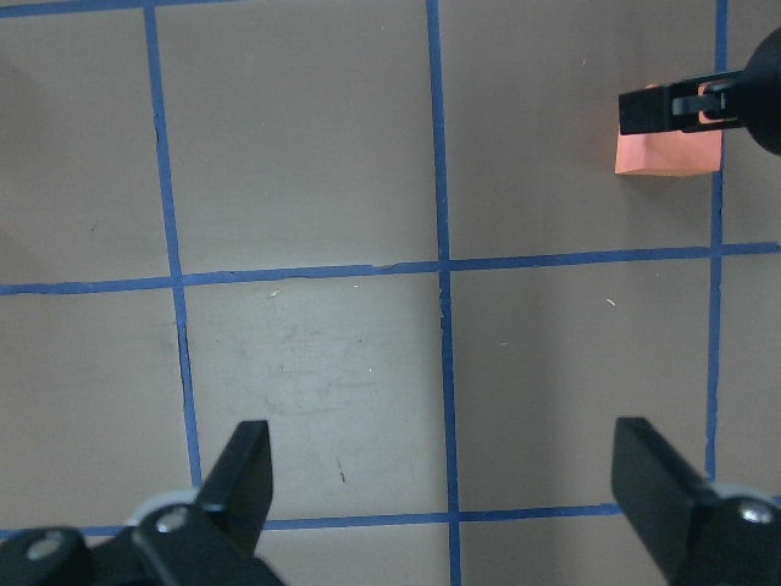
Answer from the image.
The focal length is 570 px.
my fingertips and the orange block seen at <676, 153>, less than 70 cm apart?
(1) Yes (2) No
1

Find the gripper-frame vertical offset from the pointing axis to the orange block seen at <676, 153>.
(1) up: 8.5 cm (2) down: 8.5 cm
1

